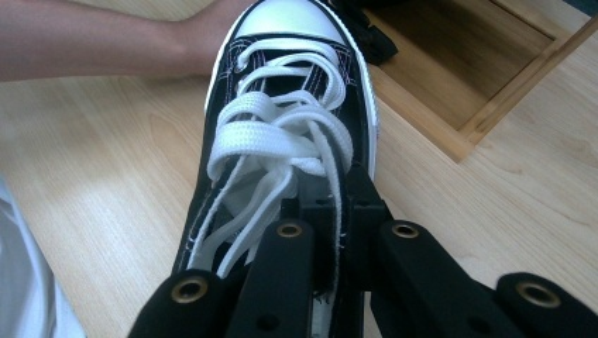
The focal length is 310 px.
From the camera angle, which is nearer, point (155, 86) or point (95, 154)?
point (95, 154)

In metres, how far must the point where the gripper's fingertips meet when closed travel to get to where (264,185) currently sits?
0.022

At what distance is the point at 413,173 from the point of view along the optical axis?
0.894 ft

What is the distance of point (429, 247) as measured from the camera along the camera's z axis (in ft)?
0.216

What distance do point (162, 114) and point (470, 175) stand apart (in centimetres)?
28.8

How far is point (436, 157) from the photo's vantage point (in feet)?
0.919

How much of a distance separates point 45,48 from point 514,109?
1.321 ft

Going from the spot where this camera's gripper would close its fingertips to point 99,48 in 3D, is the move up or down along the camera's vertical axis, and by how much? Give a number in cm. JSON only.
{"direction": "up", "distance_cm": 9.2}

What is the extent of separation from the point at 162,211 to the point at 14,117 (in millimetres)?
175

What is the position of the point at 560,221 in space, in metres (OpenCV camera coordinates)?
(0.224, 0.046, 0.260)

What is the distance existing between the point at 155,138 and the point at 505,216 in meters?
0.314

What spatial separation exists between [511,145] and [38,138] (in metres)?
0.436

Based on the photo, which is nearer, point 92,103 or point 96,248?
point 96,248

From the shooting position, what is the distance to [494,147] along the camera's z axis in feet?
0.944

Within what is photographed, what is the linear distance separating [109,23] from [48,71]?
0.183 ft

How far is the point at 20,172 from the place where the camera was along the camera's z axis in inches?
10.24

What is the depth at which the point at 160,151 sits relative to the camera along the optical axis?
0.892 feet

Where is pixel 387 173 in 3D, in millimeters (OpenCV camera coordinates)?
(78, 5, 271)

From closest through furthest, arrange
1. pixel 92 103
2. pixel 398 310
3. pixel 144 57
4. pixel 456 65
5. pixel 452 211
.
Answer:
pixel 398 310
pixel 144 57
pixel 452 211
pixel 92 103
pixel 456 65

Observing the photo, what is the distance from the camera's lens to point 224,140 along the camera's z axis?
0.093m

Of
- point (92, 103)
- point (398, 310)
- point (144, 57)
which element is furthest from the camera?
point (92, 103)

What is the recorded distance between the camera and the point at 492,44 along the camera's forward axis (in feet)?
1.115

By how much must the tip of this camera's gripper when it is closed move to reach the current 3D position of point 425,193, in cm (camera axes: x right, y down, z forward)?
(10.1, 1.5, 15.3)

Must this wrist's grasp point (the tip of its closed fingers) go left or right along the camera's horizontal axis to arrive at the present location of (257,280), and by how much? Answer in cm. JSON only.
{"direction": "left", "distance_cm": 1.6}

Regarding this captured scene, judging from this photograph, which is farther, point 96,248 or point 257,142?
point 96,248

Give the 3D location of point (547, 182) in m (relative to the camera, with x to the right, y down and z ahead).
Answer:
(0.226, 0.013, 0.275)

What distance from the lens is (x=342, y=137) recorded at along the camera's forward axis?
0.104m
